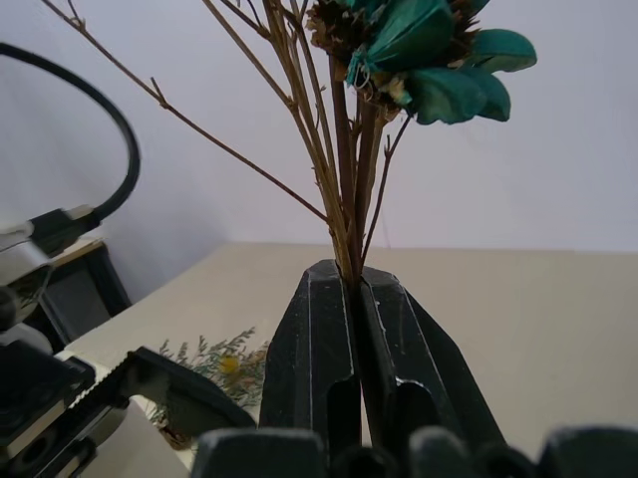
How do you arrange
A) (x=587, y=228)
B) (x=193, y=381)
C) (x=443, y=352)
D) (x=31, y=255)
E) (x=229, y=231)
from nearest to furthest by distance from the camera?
1. (x=443, y=352)
2. (x=31, y=255)
3. (x=193, y=381)
4. (x=587, y=228)
5. (x=229, y=231)

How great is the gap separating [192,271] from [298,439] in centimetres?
83.5

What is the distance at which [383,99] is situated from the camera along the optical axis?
0.077 m

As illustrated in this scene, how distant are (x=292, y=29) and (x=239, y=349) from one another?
47.7cm

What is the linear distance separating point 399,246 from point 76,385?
0.544 meters

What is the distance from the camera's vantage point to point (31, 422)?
118 millimetres

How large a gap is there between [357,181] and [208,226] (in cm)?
83.7

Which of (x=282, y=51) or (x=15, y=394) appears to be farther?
(x=15, y=394)

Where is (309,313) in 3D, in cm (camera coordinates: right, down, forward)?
(-0.1, 1.4, 7.2)

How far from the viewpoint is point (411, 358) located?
0.063 metres

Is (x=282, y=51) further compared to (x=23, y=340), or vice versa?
(x=23, y=340)

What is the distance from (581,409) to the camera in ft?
1.063

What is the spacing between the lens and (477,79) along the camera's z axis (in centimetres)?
7.6

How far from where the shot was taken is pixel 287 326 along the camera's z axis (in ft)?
0.231

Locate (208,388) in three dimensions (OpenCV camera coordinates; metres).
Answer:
(-0.041, 0.059, 0.153)

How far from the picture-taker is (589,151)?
0.443 meters

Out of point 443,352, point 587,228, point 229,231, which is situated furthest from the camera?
point 229,231

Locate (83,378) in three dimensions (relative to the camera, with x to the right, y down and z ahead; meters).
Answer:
(-0.078, 0.048, 0.132)

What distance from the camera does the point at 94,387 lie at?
142 mm

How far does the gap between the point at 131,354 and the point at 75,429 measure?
3.0 cm

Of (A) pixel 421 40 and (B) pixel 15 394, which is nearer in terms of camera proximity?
(A) pixel 421 40

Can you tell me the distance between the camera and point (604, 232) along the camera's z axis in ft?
1.527
